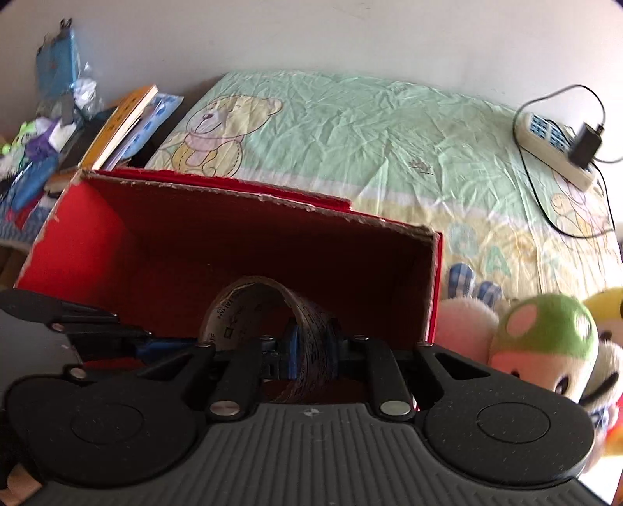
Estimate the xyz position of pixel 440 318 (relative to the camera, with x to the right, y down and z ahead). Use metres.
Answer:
(0.091, 0.048, 0.191)

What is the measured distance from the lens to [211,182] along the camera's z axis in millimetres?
166

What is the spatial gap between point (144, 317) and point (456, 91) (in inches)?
23.47

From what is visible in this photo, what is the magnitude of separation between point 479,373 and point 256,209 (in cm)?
14.2

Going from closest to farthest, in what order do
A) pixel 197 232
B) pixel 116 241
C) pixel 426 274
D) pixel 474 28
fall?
pixel 426 274 → pixel 197 232 → pixel 116 241 → pixel 474 28

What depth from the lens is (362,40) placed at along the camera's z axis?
1.314 ft

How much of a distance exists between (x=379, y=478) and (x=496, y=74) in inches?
22.87

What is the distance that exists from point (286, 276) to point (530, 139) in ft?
1.395

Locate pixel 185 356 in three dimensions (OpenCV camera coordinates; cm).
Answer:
(-3.9, 3.2, 7.8)

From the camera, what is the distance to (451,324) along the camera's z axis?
183mm

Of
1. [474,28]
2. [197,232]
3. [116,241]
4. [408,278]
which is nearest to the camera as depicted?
[408,278]

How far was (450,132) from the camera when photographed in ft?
1.224

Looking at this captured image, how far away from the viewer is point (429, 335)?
0.118m

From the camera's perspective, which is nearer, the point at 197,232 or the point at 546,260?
the point at 197,232

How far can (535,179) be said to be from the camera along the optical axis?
0.325 metres

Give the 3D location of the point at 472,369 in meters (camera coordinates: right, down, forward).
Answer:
(0.045, 0.033, 0.067)

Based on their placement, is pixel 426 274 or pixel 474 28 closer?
pixel 426 274

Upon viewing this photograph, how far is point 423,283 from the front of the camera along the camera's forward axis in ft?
0.454

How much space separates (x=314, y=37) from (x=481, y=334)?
1.683 feet

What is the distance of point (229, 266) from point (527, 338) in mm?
246

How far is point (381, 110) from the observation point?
40.1 cm

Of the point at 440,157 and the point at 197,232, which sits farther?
the point at 440,157

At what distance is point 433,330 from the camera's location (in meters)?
0.119
